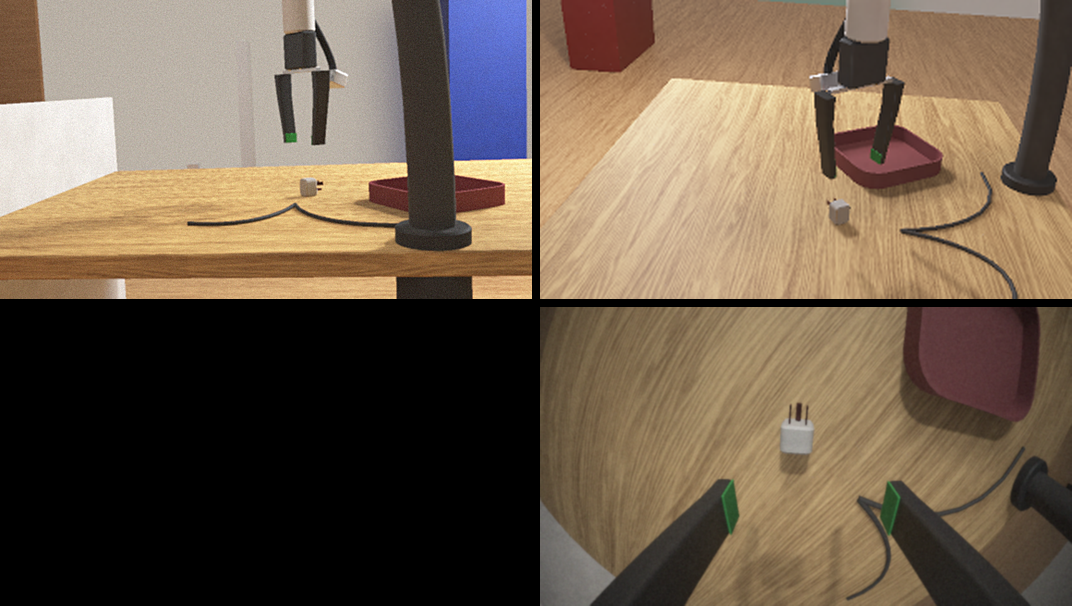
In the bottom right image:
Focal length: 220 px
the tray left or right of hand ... Right.
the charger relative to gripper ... Left: 0.9 centimetres, then up: 1.8 centimetres, then forward: 6.2 centimetres.
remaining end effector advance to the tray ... 9.3 centimetres.
